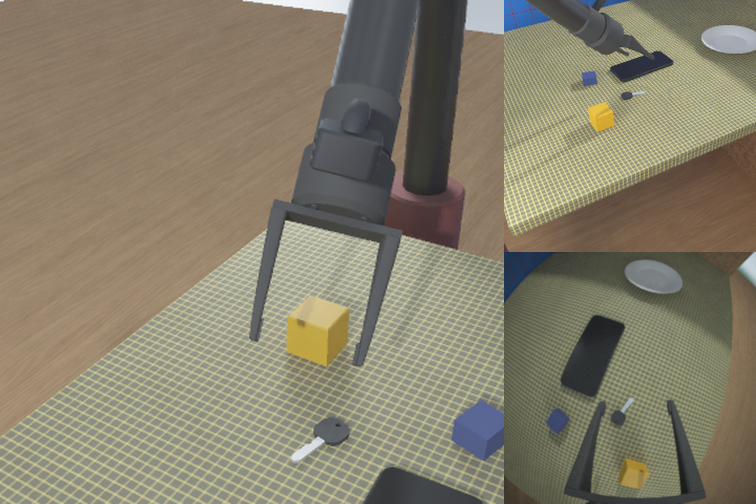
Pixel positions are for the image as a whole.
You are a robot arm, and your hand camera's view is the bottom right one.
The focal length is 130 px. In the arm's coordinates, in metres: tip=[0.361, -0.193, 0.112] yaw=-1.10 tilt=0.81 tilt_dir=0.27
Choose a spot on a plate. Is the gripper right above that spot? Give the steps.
Plate: pixel (653, 276)
Where the gripper would land if lowered vertically: (628, 400)
Error right in the image ≈ 0.060 m
Error up in the image ≈ 0.313 m
Image right, in the arm's axes = (cos(yaw), sin(yaw)) = (cos(-1.10), sin(-1.10)) = (0.454, -0.891)
Image up, in the arm's axes = (-sin(yaw), cos(yaw)) = (0.891, 0.454)
Move = error right × image right + error up × image up = 0.060 × (0.454, -0.891) + 0.313 × (0.891, 0.454) = (0.306, 0.089) m
Goal = tip + move = (0.361, -0.193) + (0.306, 0.089) = (0.667, -0.104) m
Length of the move = √(0.306² + 0.089²) = 0.319 m
Lined up (within 0.02 m)? 0.319 ≥ 0.02, so no
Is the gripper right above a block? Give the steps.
Block: pixel (557, 420)
Where the gripper would land if lowered vertically: (628, 400)
Error right in the image ≈ -0.121 m
Error up in the image ≈ -0.035 m
Image right, in the arm's axes = (cos(yaw), sin(yaw)) = (cos(-1.10), sin(-1.10)) = (0.454, -0.891)
Image up, in the arm's axes = (-sin(yaw), cos(yaw)) = (0.891, 0.454)
Move = error right × image right + error up × image up = -0.121 × (0.454, -0.891) + (-0.035) × (0.891, 0.454) = (-0.086, 0.092) m
Goal = tip + move = (0.361, -0.193) + (-0.086, 0.092) = (0.275, -0.101) m
Length of the move = √((-0.086)² + 0.092²) = 0.126 m
Lined up (within 0.02 m)? 0.126 ≥ 0.02, so no
